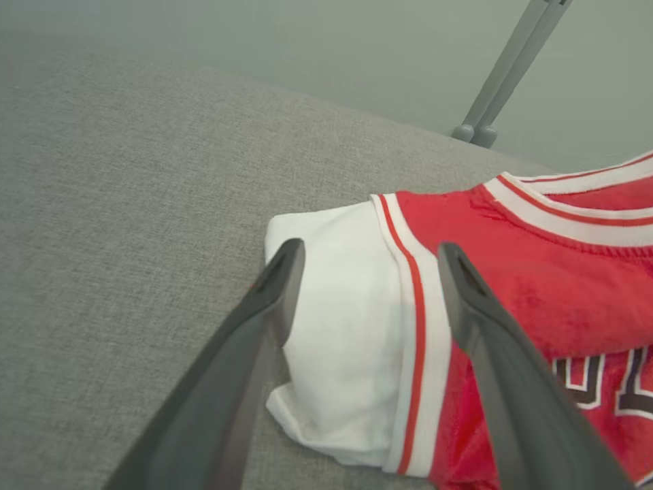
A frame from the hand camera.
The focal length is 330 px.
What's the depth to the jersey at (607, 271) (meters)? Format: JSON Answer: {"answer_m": 0.137}
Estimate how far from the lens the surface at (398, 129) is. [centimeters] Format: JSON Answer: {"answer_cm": 29.9}
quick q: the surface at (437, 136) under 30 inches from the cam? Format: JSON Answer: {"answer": true}
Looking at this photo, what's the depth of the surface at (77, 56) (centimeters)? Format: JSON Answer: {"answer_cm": 26.3}
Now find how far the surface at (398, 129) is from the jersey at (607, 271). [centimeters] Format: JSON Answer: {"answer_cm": 21.0}
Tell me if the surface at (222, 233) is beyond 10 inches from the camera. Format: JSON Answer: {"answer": false}
